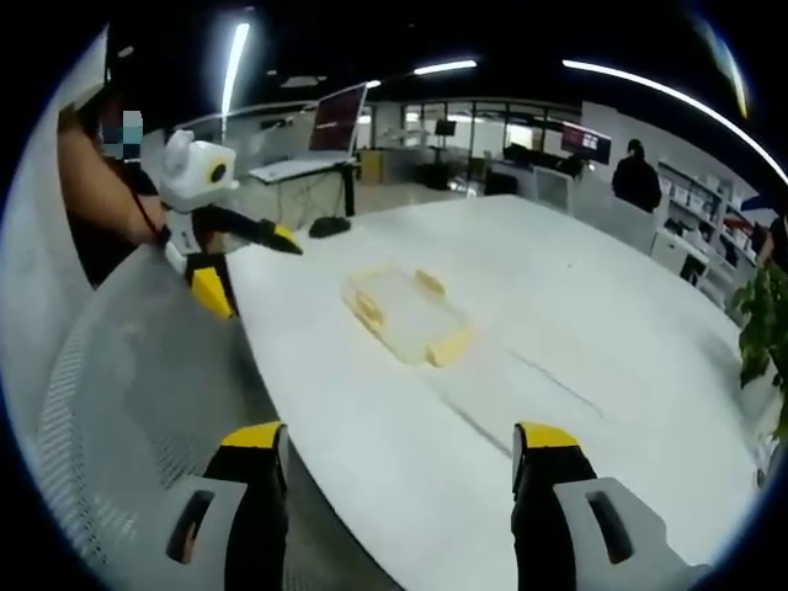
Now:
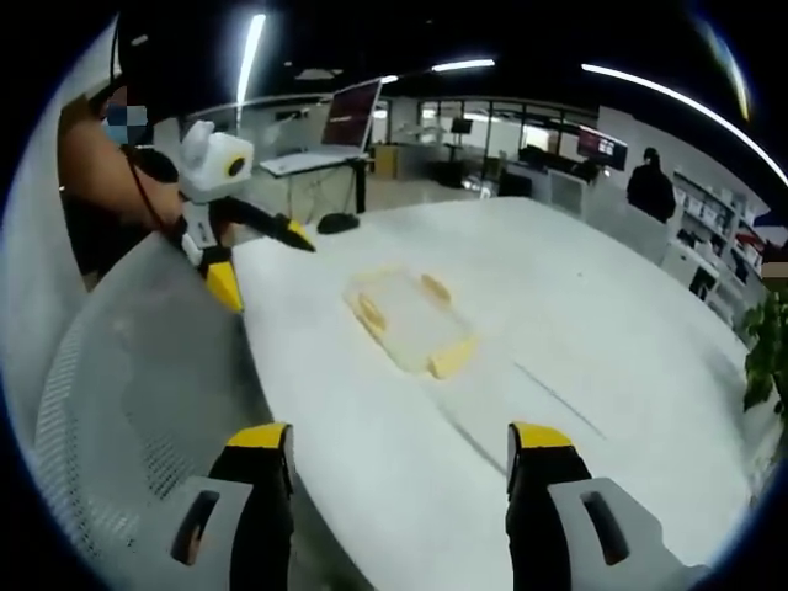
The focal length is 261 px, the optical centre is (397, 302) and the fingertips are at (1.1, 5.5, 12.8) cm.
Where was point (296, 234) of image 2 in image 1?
[283, 238]
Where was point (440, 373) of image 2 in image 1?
[439, 362]
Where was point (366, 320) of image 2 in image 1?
[364, 317]
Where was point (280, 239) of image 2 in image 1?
[266, 244]
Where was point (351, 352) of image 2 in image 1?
[351, 348]
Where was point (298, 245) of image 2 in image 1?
[286, 249]
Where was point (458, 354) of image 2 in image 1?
[456, 344]
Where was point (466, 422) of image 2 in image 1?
[467, 407]
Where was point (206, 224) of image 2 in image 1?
[189, 232]
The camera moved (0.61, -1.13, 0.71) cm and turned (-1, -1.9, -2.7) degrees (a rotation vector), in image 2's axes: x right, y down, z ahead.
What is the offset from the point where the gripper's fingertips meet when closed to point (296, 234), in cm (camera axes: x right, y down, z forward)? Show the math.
Same point in image 1: (283, 238)
Lens distortion: small
With the camera's turn undone = (283, 238) rotated by (1, 1.9, 2.7) degrees = (296, 229)
Parallax in y = 229 − 234 = -5 px, too small to triangulate
Depth by eye ≈ 28.1 cm
Right of the camera ≈ -11.8 cm
Down from the camera ≈ -8.0 cm
From the fingertips = (right, down, depth) − fingertips = (-11.8, -8.0, 28.1) − (1.1, 5.5, 12.8) = (-12.9, -13.5, 15.3) cm
Would closing now pinch that exact spot? no
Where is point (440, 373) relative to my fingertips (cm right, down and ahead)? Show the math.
Same point in image 1: (439, 362)
Lens distortion: too large to triangulate
Depth by eye ≈ 25.6 cm
Right of the camera ≈ 4.3 cm
Down from the camera ≈ 7.2 cm
From the fingertips = (right, down, depth) − fingertips = (4.3, 7.2, 25.6) − (1.1, 5.5, 12.8) = (3.2, 1.7, 12.8) cm
Would closing now pinch that exact spot? no
